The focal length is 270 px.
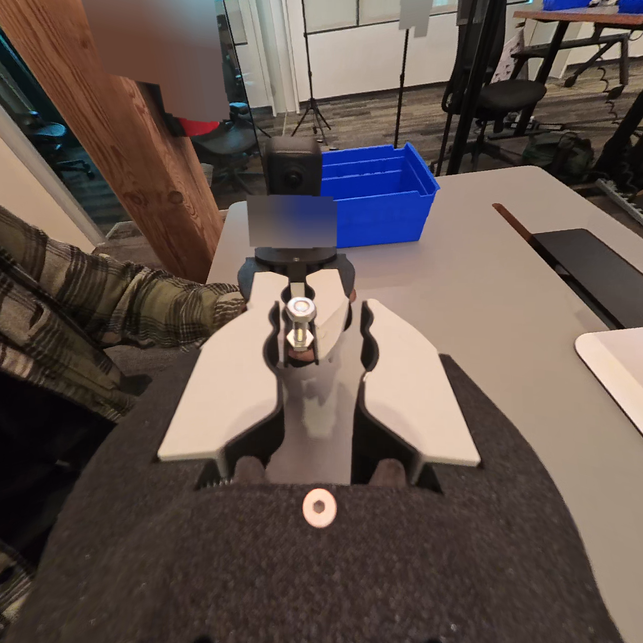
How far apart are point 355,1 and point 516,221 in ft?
16.256

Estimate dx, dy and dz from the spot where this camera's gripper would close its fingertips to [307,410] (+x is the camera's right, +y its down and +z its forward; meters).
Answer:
(-0.016, 0.116, 0.179)

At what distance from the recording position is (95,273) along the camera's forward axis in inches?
14.13

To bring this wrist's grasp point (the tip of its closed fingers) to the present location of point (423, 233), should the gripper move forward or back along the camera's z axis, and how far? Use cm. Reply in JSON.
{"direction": "forward", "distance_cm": 38.2}

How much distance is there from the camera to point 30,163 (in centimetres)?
160.8

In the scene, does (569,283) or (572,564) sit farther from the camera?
(569,283)

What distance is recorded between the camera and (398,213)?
1.494 ft

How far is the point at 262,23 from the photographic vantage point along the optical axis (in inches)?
132.19

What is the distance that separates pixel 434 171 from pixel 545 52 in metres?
1.136

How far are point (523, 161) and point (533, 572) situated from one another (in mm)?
2994

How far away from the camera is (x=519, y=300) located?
39.8 cm

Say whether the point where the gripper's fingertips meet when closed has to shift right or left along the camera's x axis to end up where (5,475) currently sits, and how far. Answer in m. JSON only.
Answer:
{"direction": "left", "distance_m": 0.299}

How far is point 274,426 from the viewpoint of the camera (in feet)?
0.232

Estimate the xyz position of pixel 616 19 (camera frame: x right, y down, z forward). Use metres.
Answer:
(1.557, -1.595, 1.425)

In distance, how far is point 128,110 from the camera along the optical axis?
545mm

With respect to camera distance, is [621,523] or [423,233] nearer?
[621,523]

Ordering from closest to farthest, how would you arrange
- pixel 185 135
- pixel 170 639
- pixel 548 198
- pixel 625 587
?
pixel 170 639
pixel 625 587
pixel 548 198
pixel 185 135

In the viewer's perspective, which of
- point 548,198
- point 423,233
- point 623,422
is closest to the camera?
point 623,422

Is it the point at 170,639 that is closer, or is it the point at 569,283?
the point at 170,639

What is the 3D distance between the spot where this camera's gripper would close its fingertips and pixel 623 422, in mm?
362

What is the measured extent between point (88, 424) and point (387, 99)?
524.0 cm

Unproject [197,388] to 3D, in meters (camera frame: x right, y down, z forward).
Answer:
(-0.036, 0.019, 0.077)

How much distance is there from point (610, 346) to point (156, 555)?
18.94 inches

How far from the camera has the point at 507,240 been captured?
1.600 ft

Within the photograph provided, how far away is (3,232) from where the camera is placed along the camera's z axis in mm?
291

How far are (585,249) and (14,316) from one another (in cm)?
78.2

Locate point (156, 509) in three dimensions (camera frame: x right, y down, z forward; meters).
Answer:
(-0.032, 0.036, 0.052)
